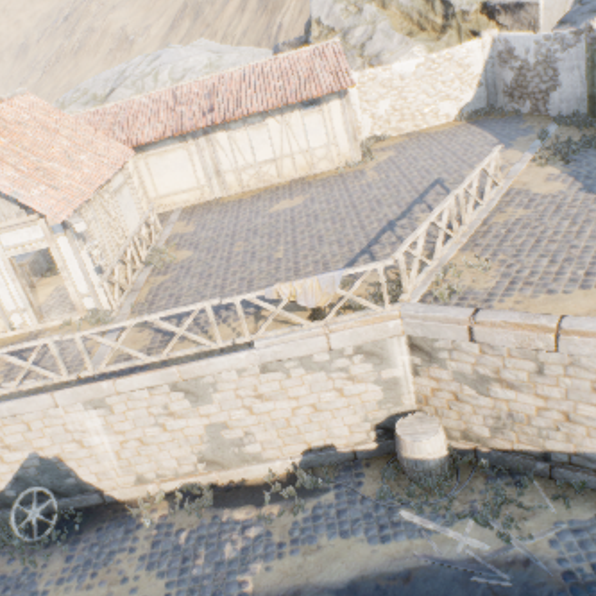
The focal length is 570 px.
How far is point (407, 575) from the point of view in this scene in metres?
10.3

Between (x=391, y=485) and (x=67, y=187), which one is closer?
(x=391, y=485)

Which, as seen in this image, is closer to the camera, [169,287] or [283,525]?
[283,525]

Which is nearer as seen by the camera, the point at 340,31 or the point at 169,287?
the point at 169,287

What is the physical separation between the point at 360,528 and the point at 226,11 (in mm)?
66489

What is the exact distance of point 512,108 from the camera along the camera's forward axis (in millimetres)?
24316

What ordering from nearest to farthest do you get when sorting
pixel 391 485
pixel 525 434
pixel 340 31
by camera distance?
pixel 525 434 → pixel 391 485 → pixel 340 31

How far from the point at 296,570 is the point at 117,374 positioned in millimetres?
5312

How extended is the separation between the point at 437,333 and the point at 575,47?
14.4 m

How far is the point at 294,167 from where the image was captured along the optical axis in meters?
23.0

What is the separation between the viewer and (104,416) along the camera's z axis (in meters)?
12.5

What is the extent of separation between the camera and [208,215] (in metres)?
21.5

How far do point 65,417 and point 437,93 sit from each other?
2030cm

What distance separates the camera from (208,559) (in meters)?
11.5

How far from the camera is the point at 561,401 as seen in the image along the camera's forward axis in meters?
10.6

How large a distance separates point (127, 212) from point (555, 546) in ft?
48.0

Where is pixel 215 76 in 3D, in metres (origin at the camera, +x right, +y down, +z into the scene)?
(-3.59, -9.50, 24.03)

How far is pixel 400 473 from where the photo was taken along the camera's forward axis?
490 inches

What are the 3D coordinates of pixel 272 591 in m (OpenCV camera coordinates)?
(-0.50, 5.33, 10.55)

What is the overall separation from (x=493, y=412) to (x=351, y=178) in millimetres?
11975

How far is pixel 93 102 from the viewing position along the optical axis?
111 ft

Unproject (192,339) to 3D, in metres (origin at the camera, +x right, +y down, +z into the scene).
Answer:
(-2.24, 0.85, 11.83)

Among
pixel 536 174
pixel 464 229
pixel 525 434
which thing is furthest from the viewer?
pixel 536 174
